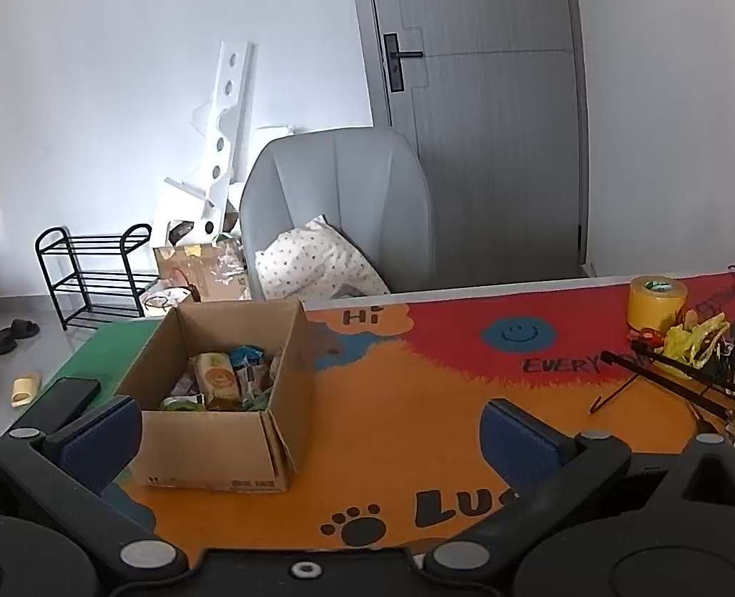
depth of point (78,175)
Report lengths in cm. 222.9 centimeters.
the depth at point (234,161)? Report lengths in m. 2.094 meters.
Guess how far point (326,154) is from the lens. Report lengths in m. 1.295 meters.
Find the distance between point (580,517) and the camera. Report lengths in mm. 72 millimeters.
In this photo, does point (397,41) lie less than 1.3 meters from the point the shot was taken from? No.
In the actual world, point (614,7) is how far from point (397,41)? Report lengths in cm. 85.3 centimeters.
